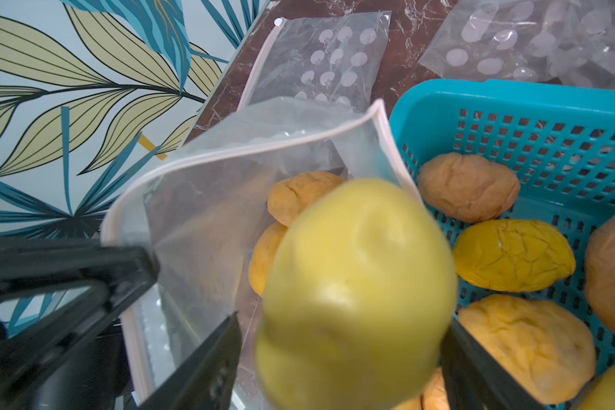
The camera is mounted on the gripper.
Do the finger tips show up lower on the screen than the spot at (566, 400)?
No.
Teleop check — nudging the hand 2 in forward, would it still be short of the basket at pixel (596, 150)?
Yes
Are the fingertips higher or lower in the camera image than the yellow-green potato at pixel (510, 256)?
The fingertips are lower in the camera image.
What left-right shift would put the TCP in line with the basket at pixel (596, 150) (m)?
About 0.183 m right, I think.
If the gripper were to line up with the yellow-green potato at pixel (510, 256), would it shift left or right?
It's right for the yellow-green potato at pixel (510, 256).
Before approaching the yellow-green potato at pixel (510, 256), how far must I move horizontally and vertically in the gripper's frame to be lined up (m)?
Shift 0.133 m right and 0.043 m down.
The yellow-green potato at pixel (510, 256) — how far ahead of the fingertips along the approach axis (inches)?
Approximately 3.4 in.
